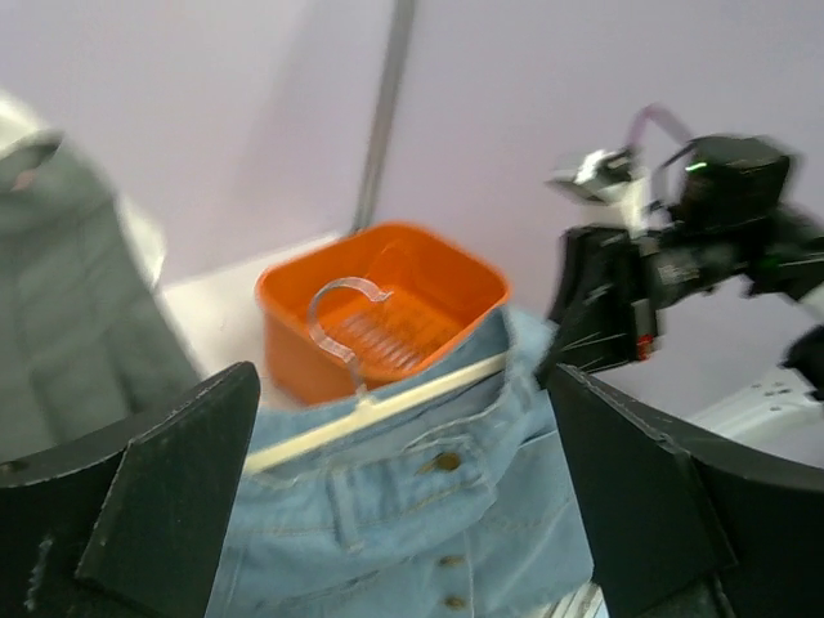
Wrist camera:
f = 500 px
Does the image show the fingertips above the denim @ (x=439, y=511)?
yes
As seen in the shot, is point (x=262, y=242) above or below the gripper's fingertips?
above
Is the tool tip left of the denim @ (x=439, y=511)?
yes
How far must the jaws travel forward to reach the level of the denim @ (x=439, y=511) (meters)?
approx. 0.035 m
